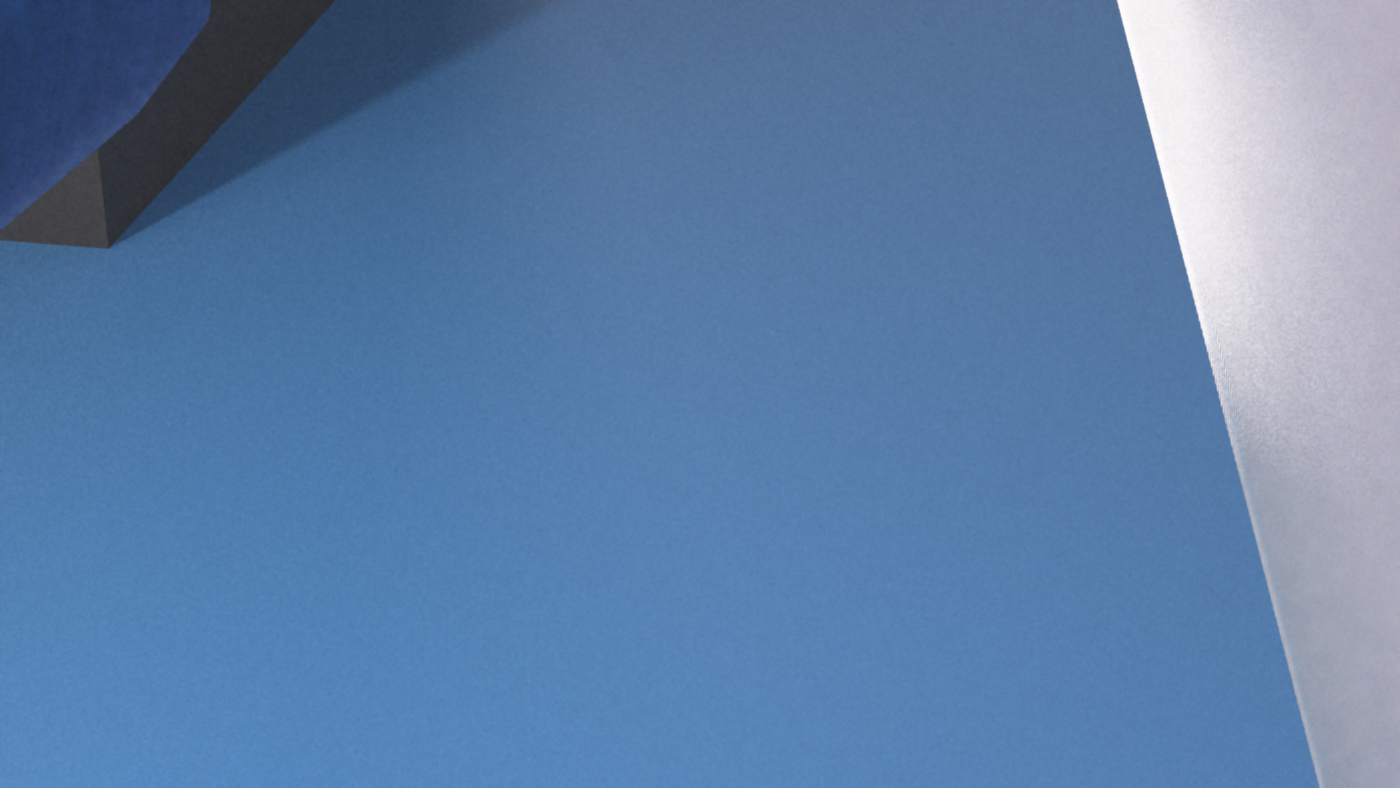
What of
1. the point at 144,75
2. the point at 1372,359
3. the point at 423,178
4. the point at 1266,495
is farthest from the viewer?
the point at 423,178

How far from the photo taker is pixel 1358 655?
415mm

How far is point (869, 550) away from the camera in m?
0.969

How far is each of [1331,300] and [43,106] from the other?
0.532 ft

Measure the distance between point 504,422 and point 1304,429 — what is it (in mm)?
663

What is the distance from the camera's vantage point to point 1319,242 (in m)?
0.387

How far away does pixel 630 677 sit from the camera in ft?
2.969

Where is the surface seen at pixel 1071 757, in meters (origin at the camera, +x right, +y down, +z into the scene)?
(0.105, 0.102, 0.865)

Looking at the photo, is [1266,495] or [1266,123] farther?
[1266,495]

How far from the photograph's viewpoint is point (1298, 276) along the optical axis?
1.284 ft

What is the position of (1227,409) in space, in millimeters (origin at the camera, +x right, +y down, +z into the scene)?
(73, 2, 423)

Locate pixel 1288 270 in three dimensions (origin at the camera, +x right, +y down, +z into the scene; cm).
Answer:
(7.5, -1.6, 39.2)

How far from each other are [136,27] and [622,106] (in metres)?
0.948

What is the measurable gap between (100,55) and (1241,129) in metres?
0.141

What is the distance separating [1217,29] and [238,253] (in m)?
0.829

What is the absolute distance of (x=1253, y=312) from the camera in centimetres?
40.0

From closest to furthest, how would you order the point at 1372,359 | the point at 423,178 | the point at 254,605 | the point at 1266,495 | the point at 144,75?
the point at 144,75
the point at 1372,359
the point at 1266,495
the point at 254,605
the point at 423,178

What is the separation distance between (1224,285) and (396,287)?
0.765m

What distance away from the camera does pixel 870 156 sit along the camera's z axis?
1.250 m

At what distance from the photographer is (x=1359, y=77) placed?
375 mm

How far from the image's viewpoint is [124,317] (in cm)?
112.5

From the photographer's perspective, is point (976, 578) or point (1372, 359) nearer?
point (1372, 359)

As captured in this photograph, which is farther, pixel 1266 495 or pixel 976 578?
pixel 976 578
